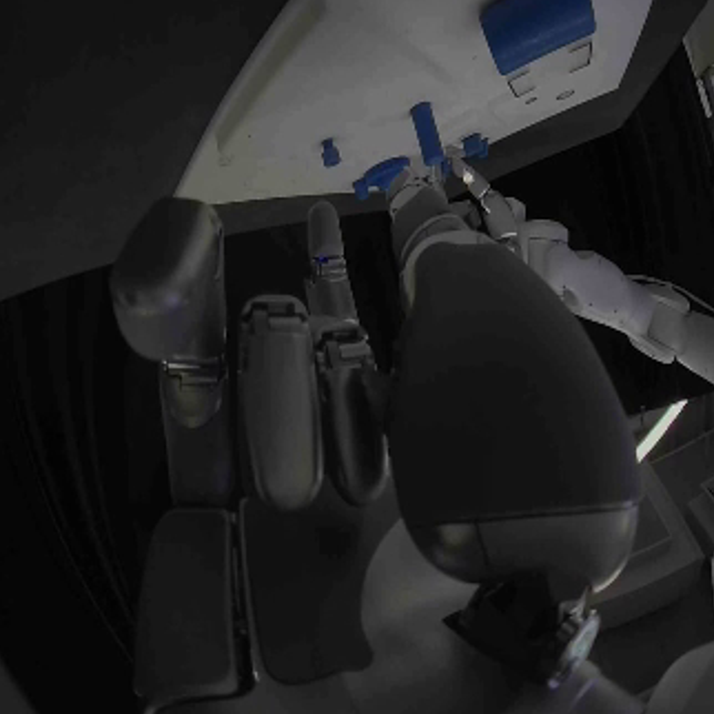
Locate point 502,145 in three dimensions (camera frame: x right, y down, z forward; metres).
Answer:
(0.218, -0.251, 0.366)

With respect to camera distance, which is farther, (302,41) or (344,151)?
(344,151)

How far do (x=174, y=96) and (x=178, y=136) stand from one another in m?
0.036

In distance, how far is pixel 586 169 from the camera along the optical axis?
976 mm

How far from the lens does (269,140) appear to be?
156mm

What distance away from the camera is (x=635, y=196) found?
0.883m

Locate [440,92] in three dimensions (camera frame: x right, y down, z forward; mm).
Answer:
(55, -144, 164)

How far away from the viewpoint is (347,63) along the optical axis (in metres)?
0.113

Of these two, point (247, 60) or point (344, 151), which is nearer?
point (247, 60)

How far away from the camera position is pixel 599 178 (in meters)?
0.999

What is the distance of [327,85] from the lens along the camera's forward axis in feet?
0.410

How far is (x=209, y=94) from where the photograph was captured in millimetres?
124

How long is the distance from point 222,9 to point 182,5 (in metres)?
0.017

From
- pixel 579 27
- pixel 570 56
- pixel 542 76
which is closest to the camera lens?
pixel 579 27

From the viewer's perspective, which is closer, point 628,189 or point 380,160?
point 380,160

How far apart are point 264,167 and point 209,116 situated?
0.079 meters

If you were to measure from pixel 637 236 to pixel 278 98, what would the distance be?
1.613m

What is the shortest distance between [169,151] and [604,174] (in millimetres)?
1606

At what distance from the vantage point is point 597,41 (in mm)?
125

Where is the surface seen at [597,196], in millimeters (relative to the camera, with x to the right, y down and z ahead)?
(1115, -556, 1005)

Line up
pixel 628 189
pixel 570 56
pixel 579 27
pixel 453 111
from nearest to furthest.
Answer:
pixel 579 27 < pixel 570 56 < pixel 453 111 < pixel 628 189

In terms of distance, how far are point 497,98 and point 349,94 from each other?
16.5 cm

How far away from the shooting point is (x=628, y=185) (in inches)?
34.92
